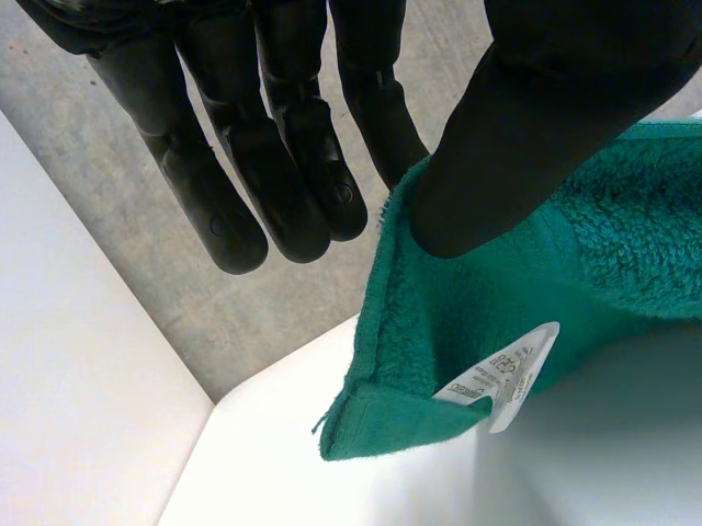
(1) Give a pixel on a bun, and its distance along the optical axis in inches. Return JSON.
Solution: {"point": null, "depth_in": null}
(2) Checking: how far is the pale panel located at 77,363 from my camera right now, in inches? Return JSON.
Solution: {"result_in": 17.4}
